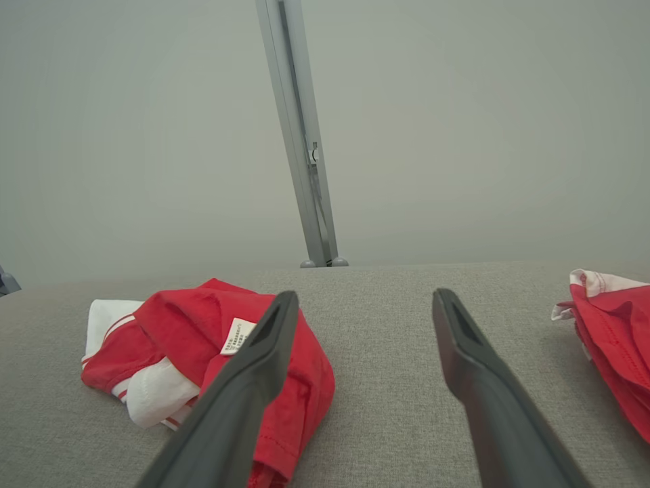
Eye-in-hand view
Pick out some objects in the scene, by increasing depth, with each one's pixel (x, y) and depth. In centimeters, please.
1. red and white cloth: [157, 355], 26.6 cm
2. metal post: [281, 21], 58.7 cm

